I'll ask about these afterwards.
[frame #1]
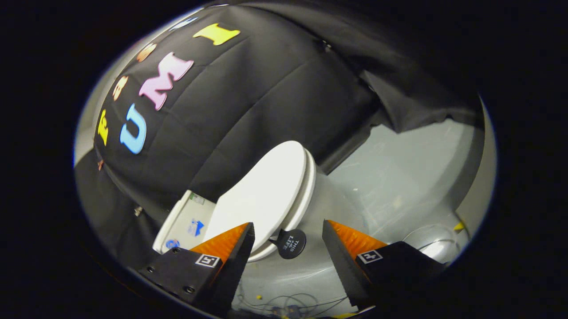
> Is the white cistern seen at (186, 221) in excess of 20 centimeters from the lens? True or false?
True
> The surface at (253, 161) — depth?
75.7 centimeters
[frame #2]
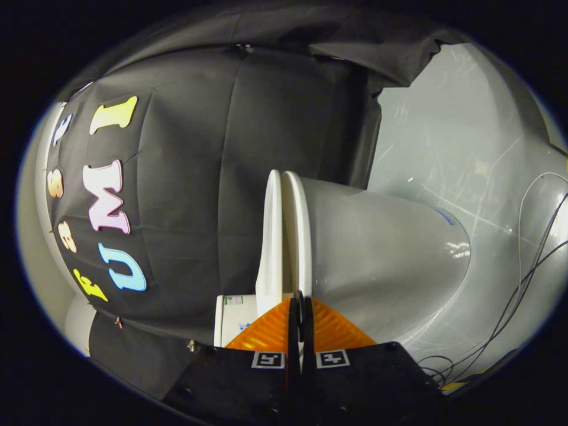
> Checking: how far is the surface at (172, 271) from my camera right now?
76.5 centimeters
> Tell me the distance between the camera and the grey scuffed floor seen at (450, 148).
32.2 centimeters
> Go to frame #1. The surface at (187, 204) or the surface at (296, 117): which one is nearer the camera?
The surface at (187, 204)
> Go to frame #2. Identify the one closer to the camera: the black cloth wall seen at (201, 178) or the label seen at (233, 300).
The label
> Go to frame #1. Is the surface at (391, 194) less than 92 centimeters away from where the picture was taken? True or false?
True
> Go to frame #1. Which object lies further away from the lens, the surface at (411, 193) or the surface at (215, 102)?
The surface at (215, 102)
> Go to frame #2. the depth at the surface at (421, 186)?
42.4 centimeters
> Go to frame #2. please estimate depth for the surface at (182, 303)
83.7 centimeters
